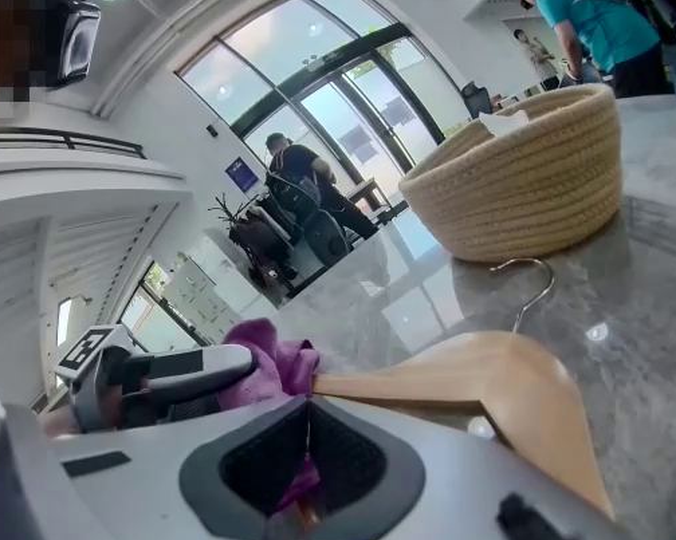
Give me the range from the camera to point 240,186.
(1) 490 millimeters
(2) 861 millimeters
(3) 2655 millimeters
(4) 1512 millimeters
3
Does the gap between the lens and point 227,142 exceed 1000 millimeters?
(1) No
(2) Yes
2
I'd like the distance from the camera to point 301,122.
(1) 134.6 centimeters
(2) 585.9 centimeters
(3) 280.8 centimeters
3
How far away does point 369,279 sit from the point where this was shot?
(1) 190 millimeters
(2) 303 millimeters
2
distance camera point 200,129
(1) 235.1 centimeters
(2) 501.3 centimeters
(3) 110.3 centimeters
1
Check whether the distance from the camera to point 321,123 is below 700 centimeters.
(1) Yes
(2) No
1
